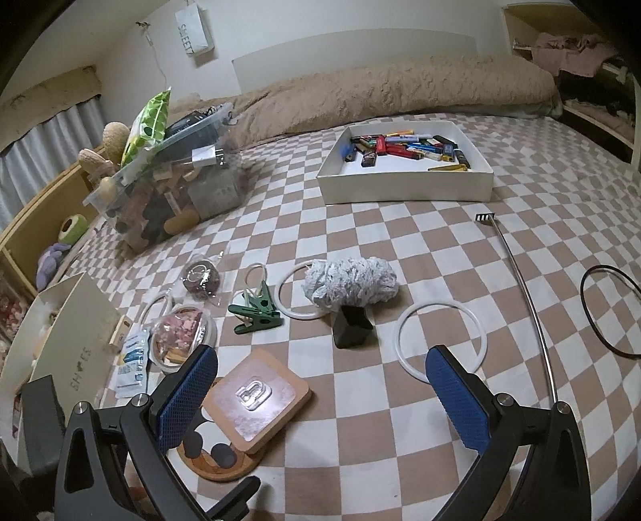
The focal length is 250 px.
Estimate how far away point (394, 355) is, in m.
0.187
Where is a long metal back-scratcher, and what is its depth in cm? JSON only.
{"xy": [525, 289], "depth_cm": 17.7}
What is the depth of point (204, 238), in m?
0.408
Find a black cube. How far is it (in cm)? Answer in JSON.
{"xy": [353, 329], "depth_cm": 18.8}
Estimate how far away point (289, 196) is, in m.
0.429
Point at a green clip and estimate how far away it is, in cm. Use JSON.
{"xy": [257, 317], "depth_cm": 22.9}
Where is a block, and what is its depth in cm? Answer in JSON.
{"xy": [257, 397], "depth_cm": 16.6}
